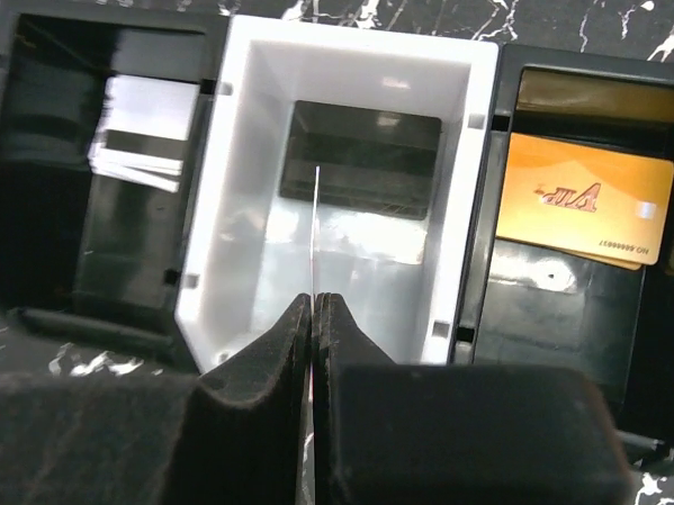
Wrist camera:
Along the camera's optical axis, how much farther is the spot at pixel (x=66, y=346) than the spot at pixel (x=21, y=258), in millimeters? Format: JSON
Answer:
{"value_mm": 38}
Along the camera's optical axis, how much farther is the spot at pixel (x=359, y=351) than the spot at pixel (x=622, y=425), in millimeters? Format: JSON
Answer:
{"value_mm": 60}
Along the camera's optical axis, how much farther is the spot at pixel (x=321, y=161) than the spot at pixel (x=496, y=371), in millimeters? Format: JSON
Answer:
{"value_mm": 238}
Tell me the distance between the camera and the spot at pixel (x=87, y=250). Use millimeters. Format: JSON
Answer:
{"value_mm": 292}
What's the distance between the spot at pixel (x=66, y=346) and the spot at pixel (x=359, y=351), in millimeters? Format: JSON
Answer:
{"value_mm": 277}
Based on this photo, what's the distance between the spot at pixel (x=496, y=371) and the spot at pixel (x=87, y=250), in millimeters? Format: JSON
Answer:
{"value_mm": 313}
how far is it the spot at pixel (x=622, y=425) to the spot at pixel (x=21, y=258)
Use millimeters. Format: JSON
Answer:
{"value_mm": 302}
